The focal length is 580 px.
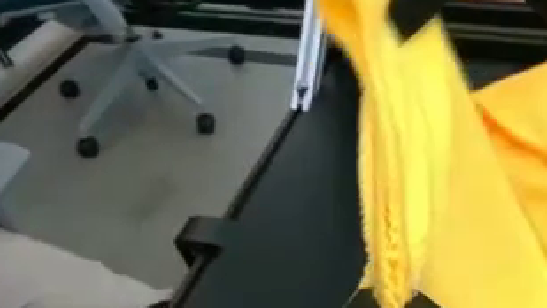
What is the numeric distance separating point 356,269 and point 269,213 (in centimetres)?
8.6

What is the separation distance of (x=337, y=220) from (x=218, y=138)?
138.5cm

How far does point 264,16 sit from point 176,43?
1.513 meters

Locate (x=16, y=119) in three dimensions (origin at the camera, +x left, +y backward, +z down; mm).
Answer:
(877, -2091, -112)

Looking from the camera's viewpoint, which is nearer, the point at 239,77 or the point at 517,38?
the point at 517,38

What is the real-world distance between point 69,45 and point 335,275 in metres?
2.187

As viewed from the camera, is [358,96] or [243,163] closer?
[358,96]

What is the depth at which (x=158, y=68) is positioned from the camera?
195.6 cm

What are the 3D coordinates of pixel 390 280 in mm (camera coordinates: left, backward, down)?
(-20, -97, 22)

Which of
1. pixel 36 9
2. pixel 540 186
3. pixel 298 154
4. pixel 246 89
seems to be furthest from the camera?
pixel 246 89

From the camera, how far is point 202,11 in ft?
2.152

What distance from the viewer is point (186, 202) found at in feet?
5.292

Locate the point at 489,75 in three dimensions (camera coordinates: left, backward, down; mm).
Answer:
(-190, -498, -69)

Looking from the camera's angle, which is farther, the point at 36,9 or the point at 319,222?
the point at 36,9

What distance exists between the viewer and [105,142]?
1882mm

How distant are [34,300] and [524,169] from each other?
1.993 ft

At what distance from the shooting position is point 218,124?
1832mm

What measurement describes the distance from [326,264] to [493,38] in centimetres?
27.4

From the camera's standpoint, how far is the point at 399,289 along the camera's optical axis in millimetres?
95

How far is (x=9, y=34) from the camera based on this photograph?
230.8 cm

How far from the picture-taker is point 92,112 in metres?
1.904

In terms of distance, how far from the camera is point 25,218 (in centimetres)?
169.9

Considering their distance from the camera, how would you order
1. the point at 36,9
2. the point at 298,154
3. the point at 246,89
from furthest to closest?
the point at 246,89, the point at 36,9, the point at 298,154
